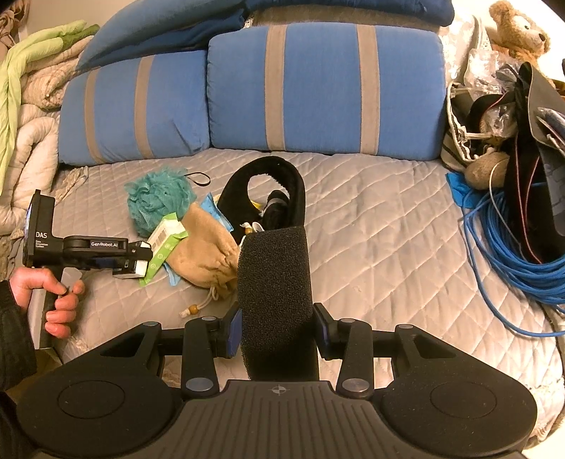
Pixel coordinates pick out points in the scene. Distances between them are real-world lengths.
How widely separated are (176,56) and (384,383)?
2.743 ft

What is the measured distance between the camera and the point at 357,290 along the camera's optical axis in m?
0.33

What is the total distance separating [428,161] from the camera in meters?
0.56

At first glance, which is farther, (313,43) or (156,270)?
(313,43)

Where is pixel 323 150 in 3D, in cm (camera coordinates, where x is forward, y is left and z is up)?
(61.0, -9.8, 18.8)

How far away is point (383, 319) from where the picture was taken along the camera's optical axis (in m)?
0.29

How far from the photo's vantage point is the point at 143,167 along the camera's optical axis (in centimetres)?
68.3

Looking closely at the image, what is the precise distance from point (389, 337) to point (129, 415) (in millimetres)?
87

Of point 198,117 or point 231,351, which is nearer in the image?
point 231,351

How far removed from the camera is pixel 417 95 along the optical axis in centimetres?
49.0

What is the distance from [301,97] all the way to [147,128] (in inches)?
17.08

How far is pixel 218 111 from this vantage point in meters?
0.62

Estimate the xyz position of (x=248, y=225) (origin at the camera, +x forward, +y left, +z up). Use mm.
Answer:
(384, 49, 7)

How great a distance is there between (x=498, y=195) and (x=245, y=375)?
521 mm

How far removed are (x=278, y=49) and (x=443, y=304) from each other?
0.61 m

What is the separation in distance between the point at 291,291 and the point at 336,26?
637 millimetres

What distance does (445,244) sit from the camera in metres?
0.37

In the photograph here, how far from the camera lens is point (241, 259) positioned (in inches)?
5.53

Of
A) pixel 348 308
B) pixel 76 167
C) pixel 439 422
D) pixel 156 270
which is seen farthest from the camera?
pixel 76 167

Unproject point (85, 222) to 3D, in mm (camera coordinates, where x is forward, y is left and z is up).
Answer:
(508, 468, 25)

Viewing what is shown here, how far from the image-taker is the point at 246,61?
1.797 feet

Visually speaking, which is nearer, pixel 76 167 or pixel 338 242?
pixel 338 242

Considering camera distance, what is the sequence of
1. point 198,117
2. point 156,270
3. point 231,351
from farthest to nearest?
point 198,117 > point 156,270 > point 231,351
